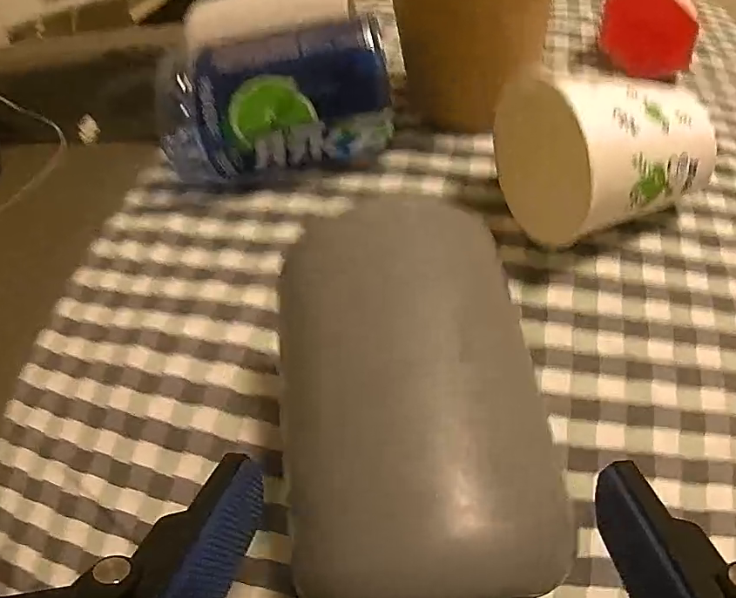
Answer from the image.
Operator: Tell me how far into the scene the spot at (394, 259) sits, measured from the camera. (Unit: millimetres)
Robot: 119
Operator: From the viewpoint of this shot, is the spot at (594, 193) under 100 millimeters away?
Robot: no
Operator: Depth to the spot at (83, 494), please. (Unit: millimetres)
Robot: 173
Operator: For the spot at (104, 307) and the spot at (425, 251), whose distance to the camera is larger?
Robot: spot at (104, 307)
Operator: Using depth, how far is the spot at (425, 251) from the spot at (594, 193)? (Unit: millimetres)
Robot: 85
